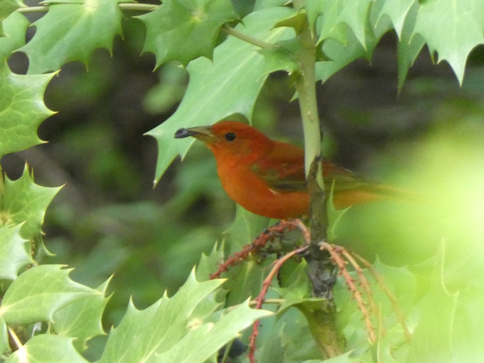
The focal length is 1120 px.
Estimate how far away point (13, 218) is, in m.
0.77
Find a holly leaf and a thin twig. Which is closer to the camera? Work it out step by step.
Holly leaf: at (220, 84), depth ≈ 80.6 cm
Thin twig: at (351, 288), depth ≈ 65.9 cm
Comparison: 65.9 < 80.6
Closer to the camera: thin twig
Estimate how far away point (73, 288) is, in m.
0.67
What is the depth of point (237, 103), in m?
0.79
